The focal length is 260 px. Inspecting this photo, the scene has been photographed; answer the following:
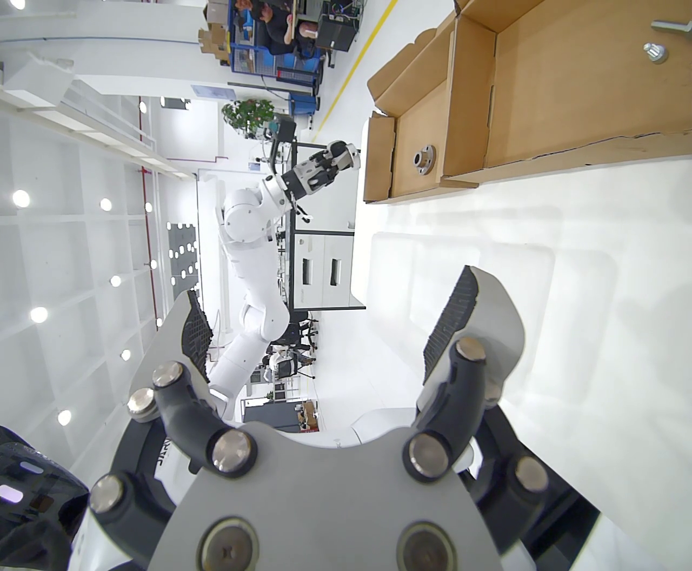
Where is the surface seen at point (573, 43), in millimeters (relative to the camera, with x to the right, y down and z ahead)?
(253, -243, 230)

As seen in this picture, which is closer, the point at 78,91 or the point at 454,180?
the point at 454,180

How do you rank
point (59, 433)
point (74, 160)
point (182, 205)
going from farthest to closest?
point (182, 205), point (74, 160), point (59, 433)

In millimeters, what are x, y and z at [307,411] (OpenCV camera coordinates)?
(-460, 2505, 4822)

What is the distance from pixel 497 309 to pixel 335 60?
4.75 meters

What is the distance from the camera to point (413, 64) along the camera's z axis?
0.43m

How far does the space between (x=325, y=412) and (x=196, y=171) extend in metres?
5.64

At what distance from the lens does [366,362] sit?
280.8 cm

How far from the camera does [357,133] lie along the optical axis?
2.86 m

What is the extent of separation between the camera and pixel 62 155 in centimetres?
358.0

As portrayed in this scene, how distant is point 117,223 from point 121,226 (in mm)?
139

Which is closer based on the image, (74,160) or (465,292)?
(465,292)

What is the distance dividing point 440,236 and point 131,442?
483mm

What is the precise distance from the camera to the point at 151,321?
5811 mm

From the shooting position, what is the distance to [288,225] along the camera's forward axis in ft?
3.69

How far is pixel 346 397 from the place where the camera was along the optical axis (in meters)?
3.40

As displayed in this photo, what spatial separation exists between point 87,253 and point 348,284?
499.1 centimetres

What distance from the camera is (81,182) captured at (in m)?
3.95

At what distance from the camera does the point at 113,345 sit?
4.68 metres

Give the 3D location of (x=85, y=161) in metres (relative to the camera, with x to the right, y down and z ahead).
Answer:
(-3.962, -1.884, 4.006)

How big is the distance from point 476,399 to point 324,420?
5.07m

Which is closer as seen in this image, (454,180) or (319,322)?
(454,180)

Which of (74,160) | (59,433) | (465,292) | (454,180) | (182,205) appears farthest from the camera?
(182,205)
